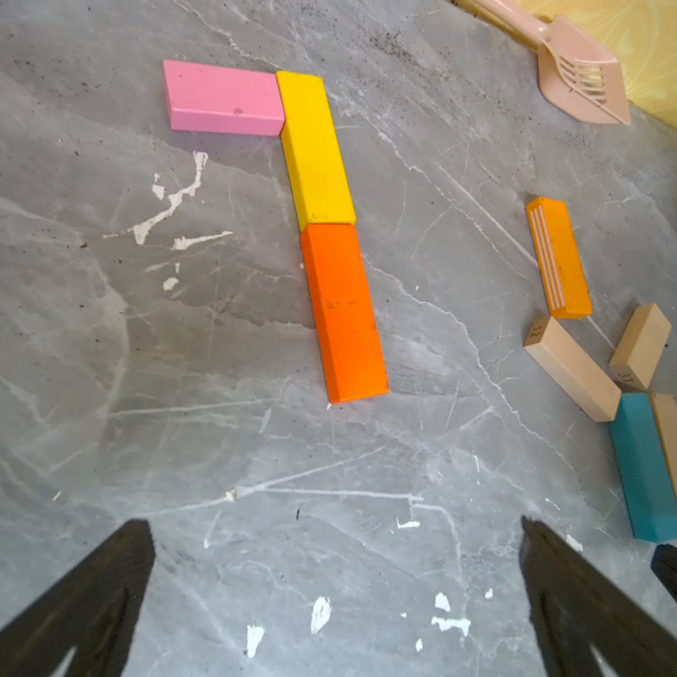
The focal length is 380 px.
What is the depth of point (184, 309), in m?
0.18
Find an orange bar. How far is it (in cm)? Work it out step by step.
Position in the image: (353, 363)
Endpoints: (328, 224), (359, 399)
Size in pixels = √((359 − 328)² + (399 − 224)²) = 178 px
Actual size ≈ 8.9 cm
Distance from the camera = focal length × actual size ÷ size in pixels = 380 × 8.9 ÷ 178 = 19.0 cm
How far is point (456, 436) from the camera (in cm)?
21.9
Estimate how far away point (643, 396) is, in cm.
26.6
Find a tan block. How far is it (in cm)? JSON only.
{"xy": [665, 410], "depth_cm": 27.4}
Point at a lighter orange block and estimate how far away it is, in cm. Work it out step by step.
Position in the image: (549, 219)
Endpoints: (545, 198), (572, 318)
Size in pixels = √((572 − 545)² + (318 − 198)²) = 123 px
Actual size ≈ 8.9 cm
Distance from the camera = focal length × actual size ÷ size in pixels = 380 × 8.9 ÷ 123 = 27.5 cm
